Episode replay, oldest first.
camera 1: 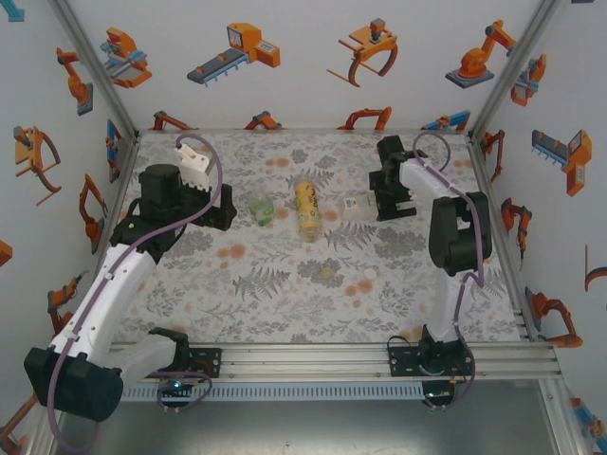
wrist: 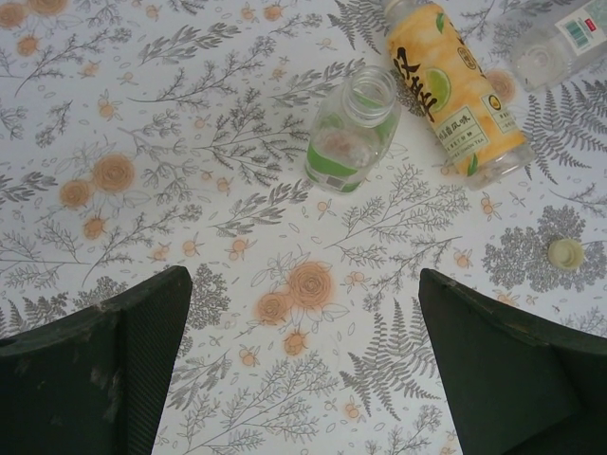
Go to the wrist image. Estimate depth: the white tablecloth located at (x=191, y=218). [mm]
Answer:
361
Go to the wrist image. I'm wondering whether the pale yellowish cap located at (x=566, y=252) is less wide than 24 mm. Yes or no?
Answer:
No
